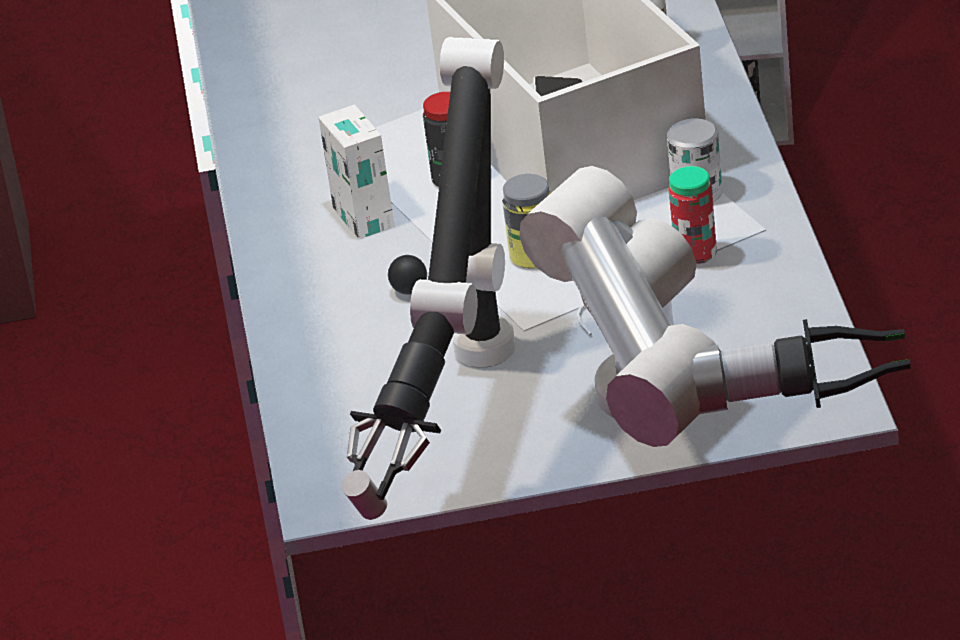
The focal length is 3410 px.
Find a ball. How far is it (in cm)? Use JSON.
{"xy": [406, 273], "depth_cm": 482.2}
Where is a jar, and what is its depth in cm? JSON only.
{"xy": [693, 210], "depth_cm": 477.7}
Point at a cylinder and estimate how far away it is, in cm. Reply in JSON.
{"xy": [363, 495], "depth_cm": 422.8}
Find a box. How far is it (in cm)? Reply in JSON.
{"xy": [356, 171], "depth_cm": 492.0}
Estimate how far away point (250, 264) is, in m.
4.96
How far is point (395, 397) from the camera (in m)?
4.28
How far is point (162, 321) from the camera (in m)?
6.40
